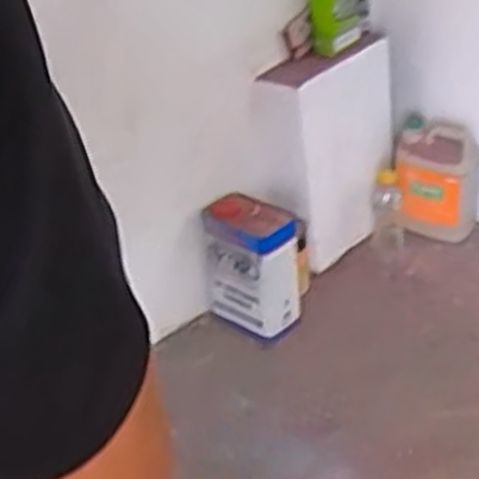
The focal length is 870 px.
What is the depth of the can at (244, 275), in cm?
172.8
